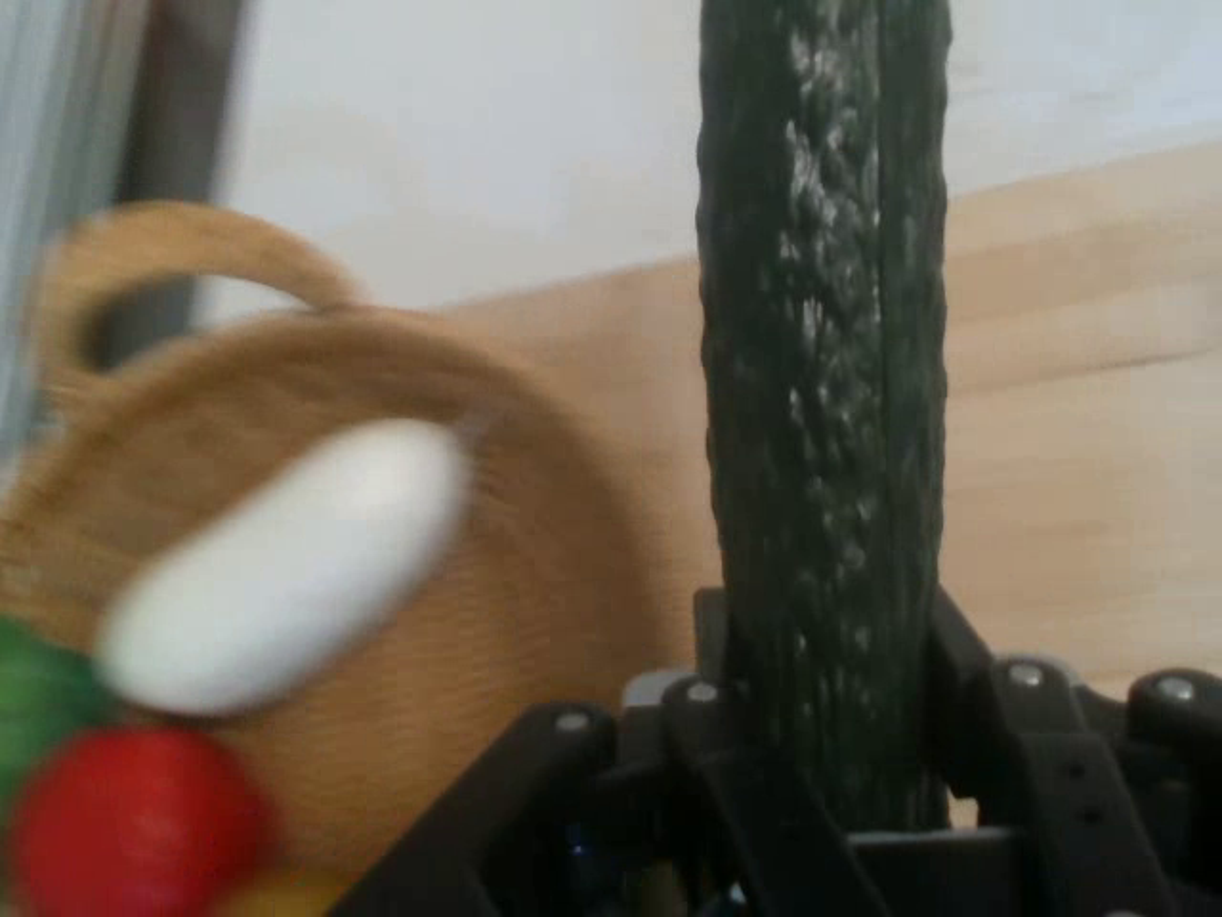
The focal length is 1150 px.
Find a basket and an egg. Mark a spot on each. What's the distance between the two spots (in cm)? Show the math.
Basket: pixel (518, 631), depth ≈ 39.5 cm
Egg: pixel (289, 568), depth ≈ 36.7 cm
Gap across the image ≈ 7.4 cm
Depth gap = 39.5 − 36.7 = 2.8 cm
Total distance = √(gap across the image² + depth gap²) = √(7.4² + 2.8²) = 7.9 cm
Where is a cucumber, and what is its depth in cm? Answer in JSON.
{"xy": [827, 402], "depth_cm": 14.2}
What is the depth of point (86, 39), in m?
0.59
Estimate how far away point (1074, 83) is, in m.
0.39
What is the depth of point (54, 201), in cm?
58.8
